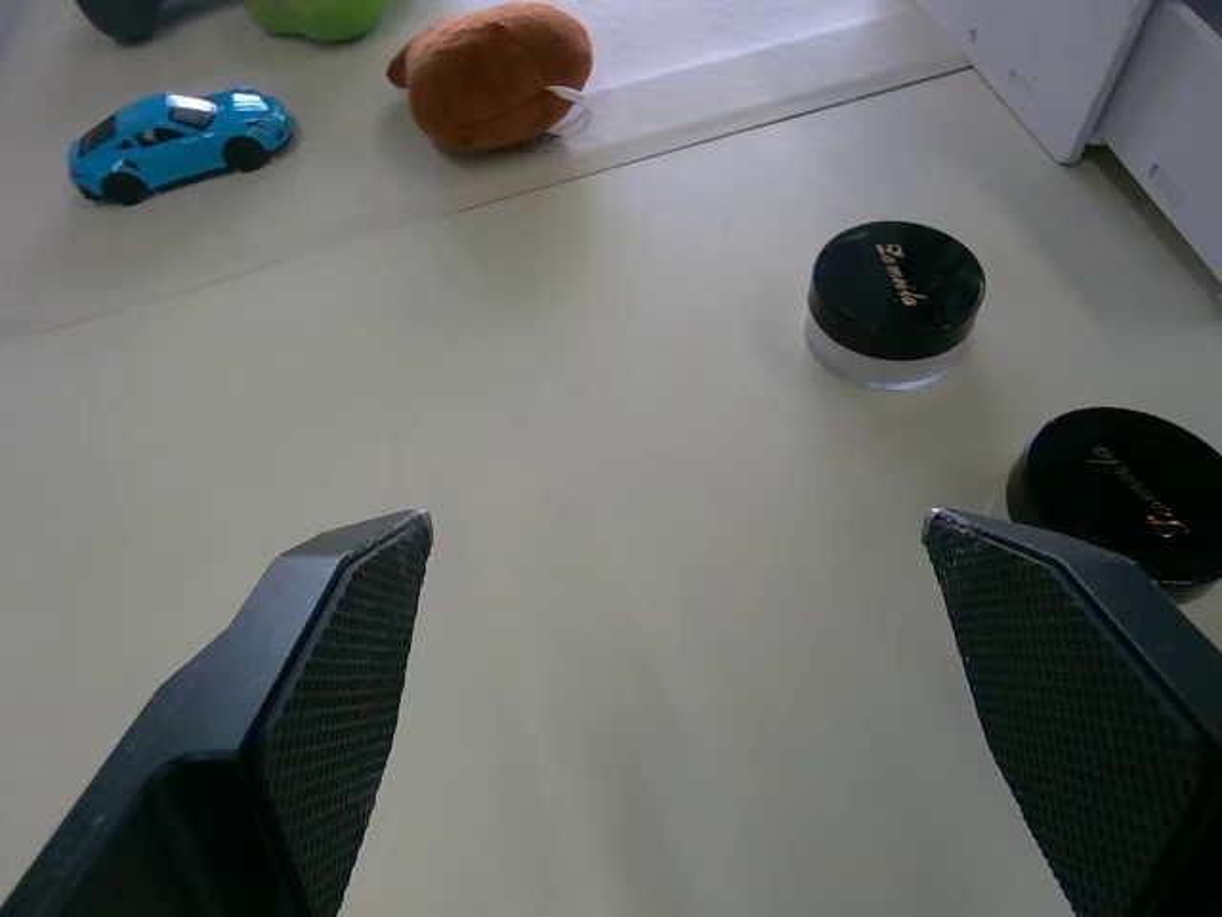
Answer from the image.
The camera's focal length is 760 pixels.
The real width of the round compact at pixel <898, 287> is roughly 0.049 m.
